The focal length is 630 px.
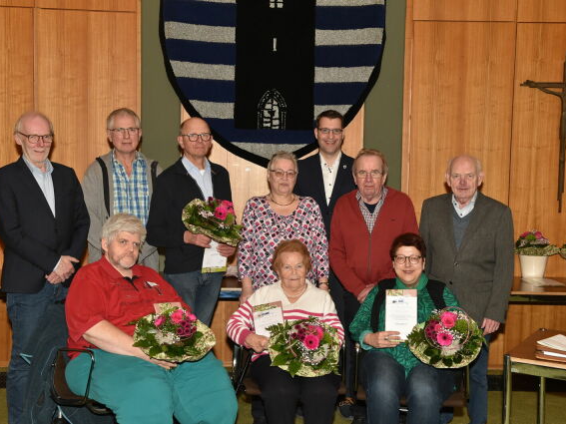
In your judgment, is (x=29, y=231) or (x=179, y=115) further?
(x=179, y=115)

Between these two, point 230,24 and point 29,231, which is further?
point 230,24

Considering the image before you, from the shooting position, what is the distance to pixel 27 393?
3.24 m

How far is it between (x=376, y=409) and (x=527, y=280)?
255cm

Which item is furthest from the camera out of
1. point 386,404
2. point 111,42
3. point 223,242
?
point 111,42

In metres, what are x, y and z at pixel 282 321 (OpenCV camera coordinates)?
(-0.01, 0.63, 3.62)

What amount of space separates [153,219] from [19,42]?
2336mm

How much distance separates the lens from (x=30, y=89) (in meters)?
5.34

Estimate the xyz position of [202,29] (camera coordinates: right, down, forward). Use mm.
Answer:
(-686, -1550, 5365)

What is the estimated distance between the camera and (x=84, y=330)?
3261 mm

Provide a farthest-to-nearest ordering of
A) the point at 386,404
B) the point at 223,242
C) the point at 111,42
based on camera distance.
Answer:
the point at 111,42 → the point at 223,242 → the point at 386,404

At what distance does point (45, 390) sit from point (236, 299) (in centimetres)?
187

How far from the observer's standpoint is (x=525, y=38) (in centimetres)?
551

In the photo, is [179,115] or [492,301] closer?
[492,301]

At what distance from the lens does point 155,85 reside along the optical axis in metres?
5.45

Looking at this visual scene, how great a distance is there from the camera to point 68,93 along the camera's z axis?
5.37m

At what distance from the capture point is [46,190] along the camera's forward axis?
13.0 ft

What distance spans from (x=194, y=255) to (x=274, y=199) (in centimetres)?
64

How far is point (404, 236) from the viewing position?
3696 millimetres

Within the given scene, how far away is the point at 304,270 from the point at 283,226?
1.41ft

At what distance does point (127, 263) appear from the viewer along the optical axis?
346 cm

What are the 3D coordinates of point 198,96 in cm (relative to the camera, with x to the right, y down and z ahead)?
(-72, -99, 540)

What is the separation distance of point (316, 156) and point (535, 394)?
2.69 metres
